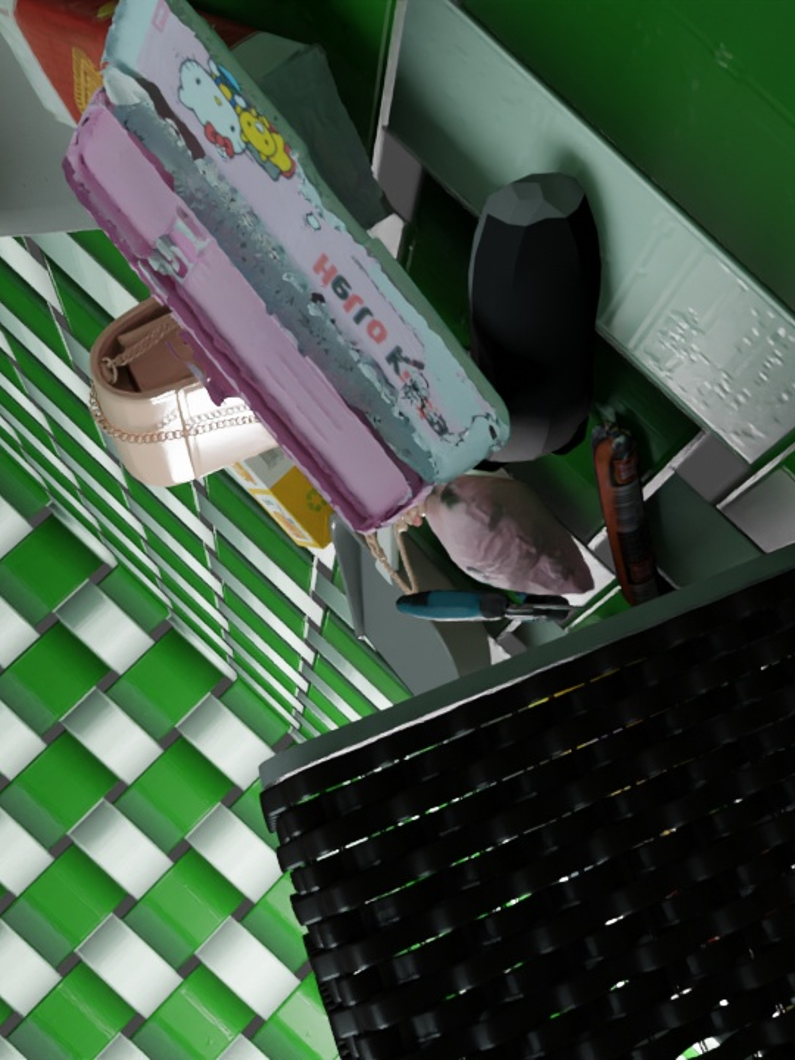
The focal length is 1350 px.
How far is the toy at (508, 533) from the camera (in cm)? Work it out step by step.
Edges: (458, 476), (563, 596)
Real span ≈ 8.0 cm
Span in pixels = √((563 - 458)² + (596 - 476)²) = 159 px
Distance from the camera = focal length · real span / span in pixels = 1350 · 8.0 / 159 = 67.9 cm
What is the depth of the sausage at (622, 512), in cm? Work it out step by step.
Edges: (610, 420), (640, 603)
Real span ≈ 8.2 cm
Span in pixels = √((640 - 610)² + (603 - 420)²) = 185 px
Distance from the camera = focal length · real span / span in pixels = 1350 · 8.2 / 185 = 59.8 cm
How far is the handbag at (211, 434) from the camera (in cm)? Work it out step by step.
Edges: (122, 313), (306, 534)
Real span ≈ 15.2 cm
Span in pixels = √((306 - 122)² + (534 - 313)²) = 288 px
Distance from the camera = focal length · real span / span in pixels = 1350 · 15.2 / 288 = 71.2 cm
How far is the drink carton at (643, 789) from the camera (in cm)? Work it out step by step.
Edges: (575, 809), (727, 792)
Real span ≈ 9.5 cm
Span in pixels = √((727 - 575)² + (809 - 792)²) = 153 px
Distance from the camera = focal length · real span / span in pixels = 1350 · 9.5 / 153 = 83.8 cm
